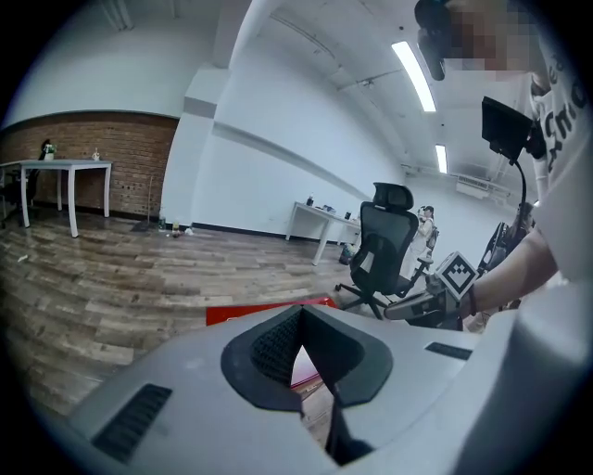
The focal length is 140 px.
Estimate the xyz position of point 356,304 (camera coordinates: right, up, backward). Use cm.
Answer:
(52.9, -63.5, -119.5)

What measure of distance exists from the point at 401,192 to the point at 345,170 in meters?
2.20

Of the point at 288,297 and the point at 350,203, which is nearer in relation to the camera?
the point at 288,297

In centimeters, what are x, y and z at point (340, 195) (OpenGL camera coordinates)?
(91.0, 94.8, -301.4)

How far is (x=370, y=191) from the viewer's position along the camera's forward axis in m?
3.35

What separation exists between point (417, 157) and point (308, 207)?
152.70 inches

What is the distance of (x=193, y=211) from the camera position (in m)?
1.59

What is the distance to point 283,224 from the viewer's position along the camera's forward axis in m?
2.57

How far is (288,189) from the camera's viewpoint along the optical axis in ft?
7.71

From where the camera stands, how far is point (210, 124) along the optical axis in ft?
4.13

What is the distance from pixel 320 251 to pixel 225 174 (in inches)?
67.85

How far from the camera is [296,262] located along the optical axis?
1908mm

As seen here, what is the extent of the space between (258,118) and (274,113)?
0.859 ft

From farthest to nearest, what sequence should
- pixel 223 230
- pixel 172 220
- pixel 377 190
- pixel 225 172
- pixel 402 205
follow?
pixel 223 230
pixel 225 172
pixel 172 220
pixel 377 190
pixel 402 205

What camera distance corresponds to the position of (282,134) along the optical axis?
1.78 meters

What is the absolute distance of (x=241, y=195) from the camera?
6.493 ft

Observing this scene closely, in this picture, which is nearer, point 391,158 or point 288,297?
point 288,297
